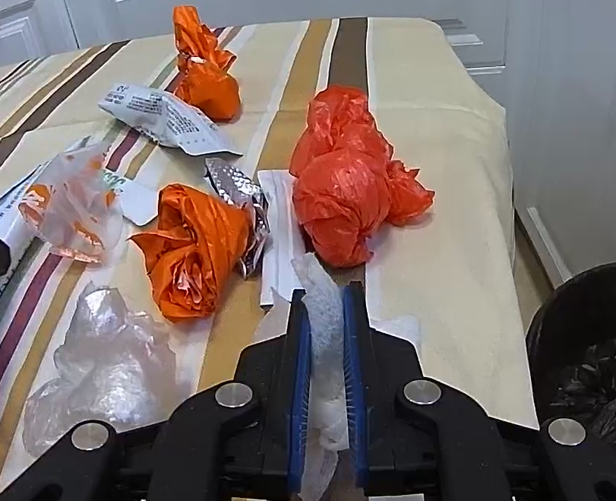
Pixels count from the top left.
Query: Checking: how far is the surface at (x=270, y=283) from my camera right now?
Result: Approx. 18.6 centimeters.
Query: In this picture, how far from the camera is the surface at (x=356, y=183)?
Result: Approx. 17.6 centimeters.
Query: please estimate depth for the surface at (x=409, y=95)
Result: Approx. 30.3 centimeters.
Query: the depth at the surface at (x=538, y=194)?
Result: Approx. 81.6 centimeters.
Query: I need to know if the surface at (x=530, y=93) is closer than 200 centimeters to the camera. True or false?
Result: True.
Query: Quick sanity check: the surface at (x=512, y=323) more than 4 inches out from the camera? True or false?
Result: True.
